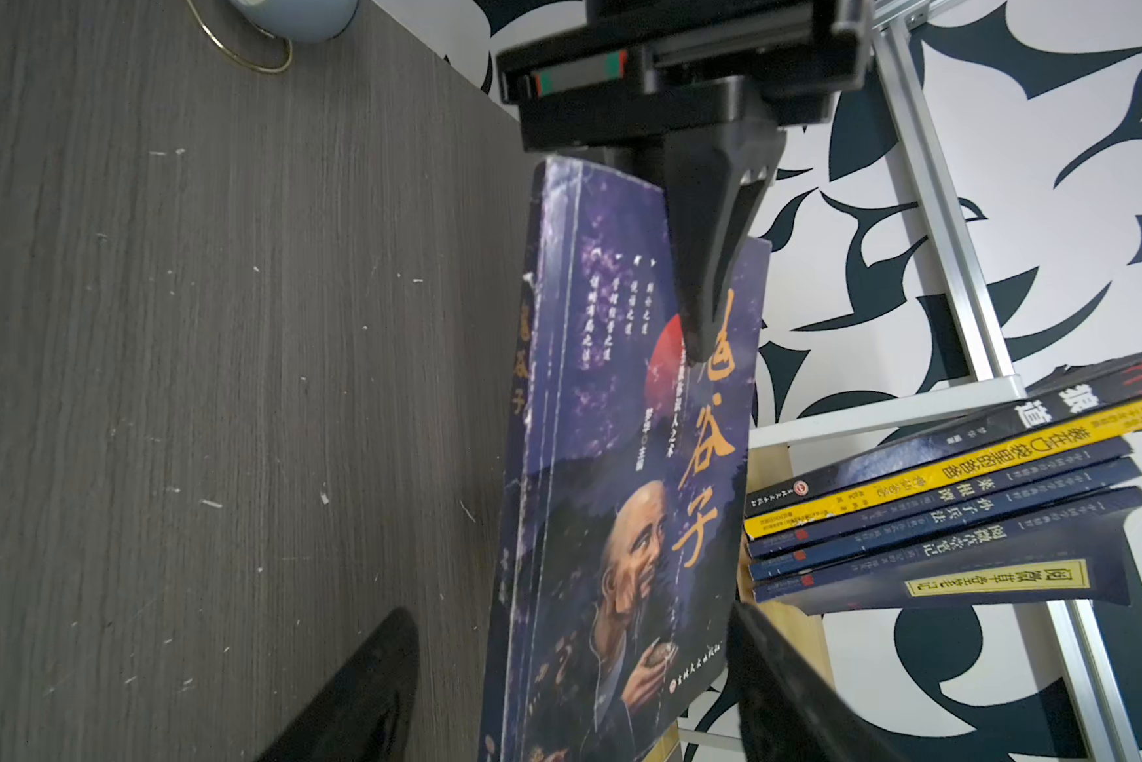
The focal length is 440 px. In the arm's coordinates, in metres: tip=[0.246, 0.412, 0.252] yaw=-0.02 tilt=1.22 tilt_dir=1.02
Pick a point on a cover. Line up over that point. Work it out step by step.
Cover: pixel (624, 486)
Spot straight below the gripper: (501, 622)
Gap right in the picture ≈ 0.036 m
Gap up in the picture ≈ 0.037 m
Picture right, in the arm's axes = (cos(yaw), sin(yaw)) = (cos(-0.02), sin(-0.02)) = (1.000, -0.020)
Picture up, in the arm's axes = (-sin(yaw), cos(yaw)) = (0.020, 1.000)
Move = gap right × picture right + gap up × picture up = 0.036 × (1.000, -0.020) + 0.037 × (0.020, 1.000) = (0.037, 0.036) m
Target = tip + move = (0.246, 0.412) + (0.037, 0.036) = (0.283, 0.448) m
Distance to move = √(0.037² + 0.036²) = 0.052 m
Lined up already (within 0.02 m)? 0.052 ≥ 0.02, so no
